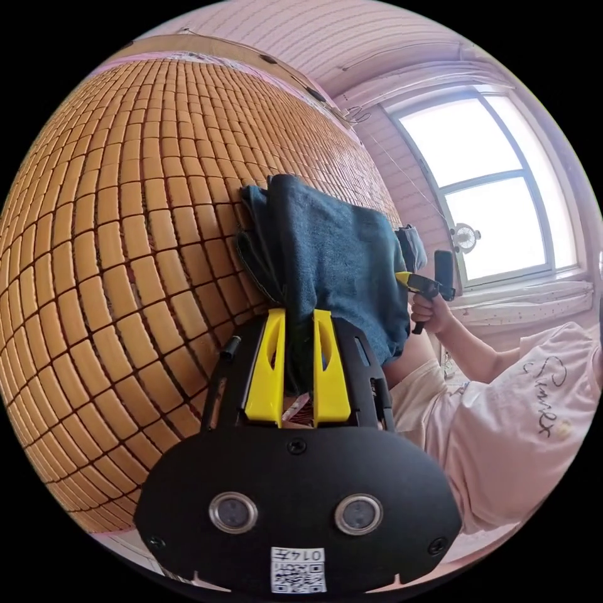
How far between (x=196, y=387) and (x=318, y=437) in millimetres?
135

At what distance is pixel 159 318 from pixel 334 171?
57.6 centimetres

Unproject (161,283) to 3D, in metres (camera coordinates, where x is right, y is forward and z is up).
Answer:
(-0.126, 0.126, 0.022)

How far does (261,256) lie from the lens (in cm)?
19.0

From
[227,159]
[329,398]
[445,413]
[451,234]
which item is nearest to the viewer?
[329,398]

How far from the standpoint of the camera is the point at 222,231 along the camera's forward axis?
0.177m

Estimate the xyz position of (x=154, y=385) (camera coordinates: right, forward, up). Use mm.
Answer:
(-124, 106, -64)

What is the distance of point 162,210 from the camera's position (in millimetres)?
126

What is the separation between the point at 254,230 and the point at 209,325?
0.413 ft

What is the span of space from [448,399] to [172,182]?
2.044 ft

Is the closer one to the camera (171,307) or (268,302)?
(171,307)

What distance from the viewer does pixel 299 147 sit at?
33.9 centimetres

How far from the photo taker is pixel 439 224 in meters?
1.361

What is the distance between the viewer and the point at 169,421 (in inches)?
4.18

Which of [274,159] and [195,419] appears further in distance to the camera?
[274,159]

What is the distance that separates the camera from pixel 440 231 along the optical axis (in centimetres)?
138.2

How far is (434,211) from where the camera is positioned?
1339mm

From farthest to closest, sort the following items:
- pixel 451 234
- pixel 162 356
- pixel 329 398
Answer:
pixel 451 234 → pixel 162 356 → pixel 329 398

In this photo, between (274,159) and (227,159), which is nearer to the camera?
(227,159)

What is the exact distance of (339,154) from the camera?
533 mm

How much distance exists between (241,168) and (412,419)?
58.0cm

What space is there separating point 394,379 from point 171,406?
484mm

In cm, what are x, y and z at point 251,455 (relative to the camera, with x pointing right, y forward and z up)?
(-1.7, 4.2, -4.6)
